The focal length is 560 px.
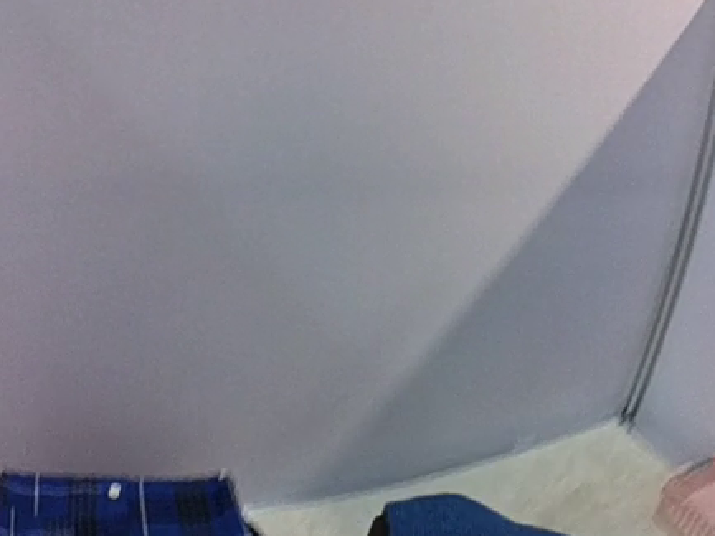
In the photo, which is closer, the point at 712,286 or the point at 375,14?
the point at 375,14

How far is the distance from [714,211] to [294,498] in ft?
2.848

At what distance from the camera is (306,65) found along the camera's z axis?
57.6cm

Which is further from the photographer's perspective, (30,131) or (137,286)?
(137,286)

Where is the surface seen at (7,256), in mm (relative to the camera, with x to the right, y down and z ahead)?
(-386, -10, 539)

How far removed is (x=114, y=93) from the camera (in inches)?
20.37

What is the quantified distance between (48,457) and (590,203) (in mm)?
863

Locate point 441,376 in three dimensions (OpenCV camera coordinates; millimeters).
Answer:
(126, 165, 833)

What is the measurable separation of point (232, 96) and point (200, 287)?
22.2 centimetres

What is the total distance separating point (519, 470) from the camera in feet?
2.955

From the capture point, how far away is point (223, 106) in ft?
1.850

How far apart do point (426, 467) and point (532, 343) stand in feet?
0.898

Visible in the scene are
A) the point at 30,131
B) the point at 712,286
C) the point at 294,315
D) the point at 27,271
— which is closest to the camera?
the point at 30,131

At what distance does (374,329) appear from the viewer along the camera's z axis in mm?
751

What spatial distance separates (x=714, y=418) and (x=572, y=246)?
0.463 metres

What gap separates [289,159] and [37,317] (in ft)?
1.137

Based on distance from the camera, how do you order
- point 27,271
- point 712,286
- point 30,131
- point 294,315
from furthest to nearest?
point 712,286 > point 294,315 > point 27,271 > point 30,131

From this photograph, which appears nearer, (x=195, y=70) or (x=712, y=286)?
(x=195, y=70)

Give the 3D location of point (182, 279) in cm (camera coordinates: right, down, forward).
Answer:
(-20.1, 1.4, 62.7)

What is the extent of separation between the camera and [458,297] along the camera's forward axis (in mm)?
782

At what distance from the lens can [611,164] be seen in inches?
31.01

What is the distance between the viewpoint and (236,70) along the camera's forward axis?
553mm

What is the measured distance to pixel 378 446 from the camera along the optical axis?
847mm
